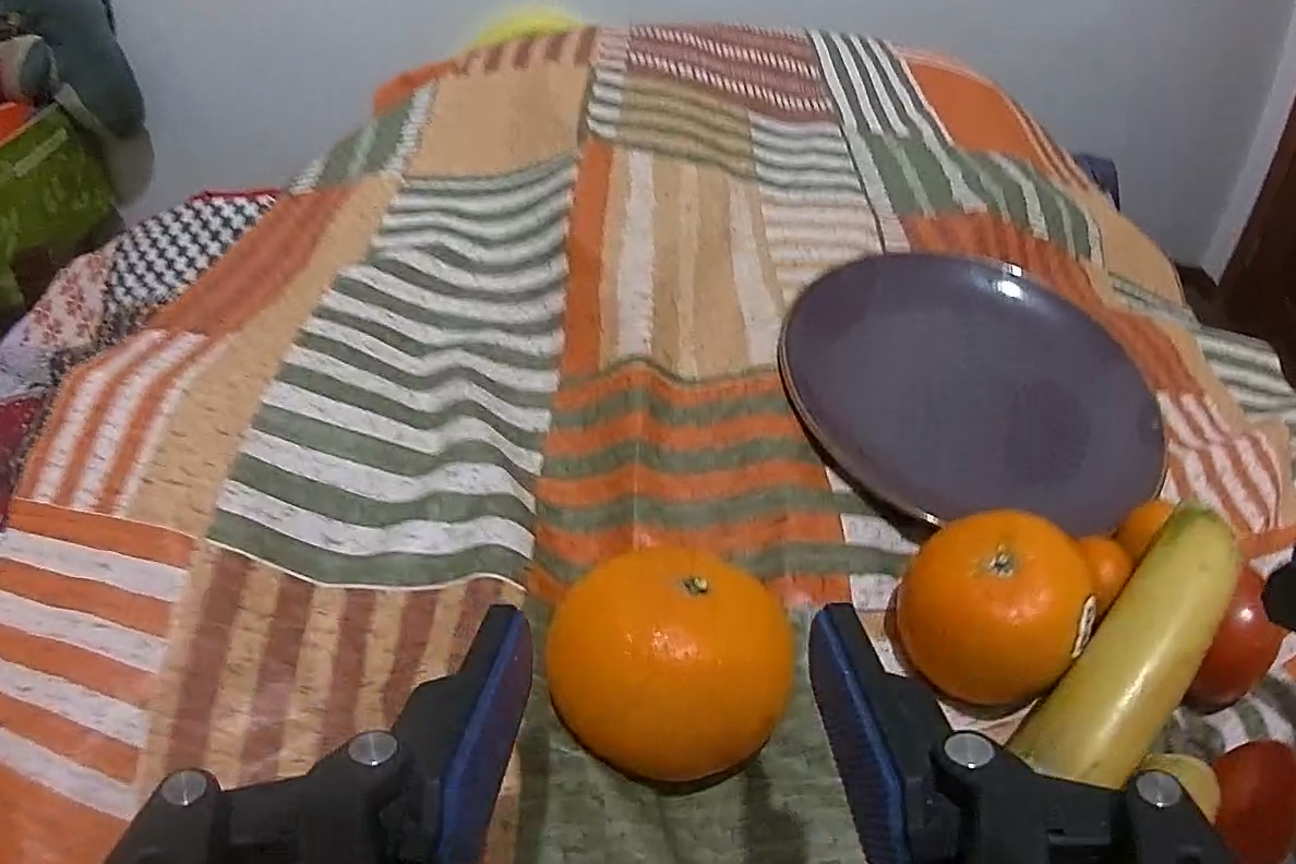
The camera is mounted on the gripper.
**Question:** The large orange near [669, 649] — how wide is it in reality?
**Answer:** About 64 millimeters.

